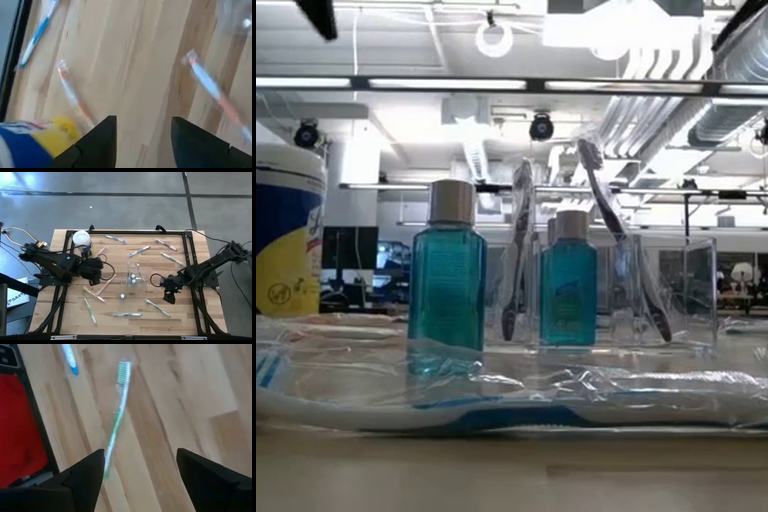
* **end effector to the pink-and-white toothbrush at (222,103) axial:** 20 cm
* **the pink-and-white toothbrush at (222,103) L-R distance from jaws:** right by 13 cm
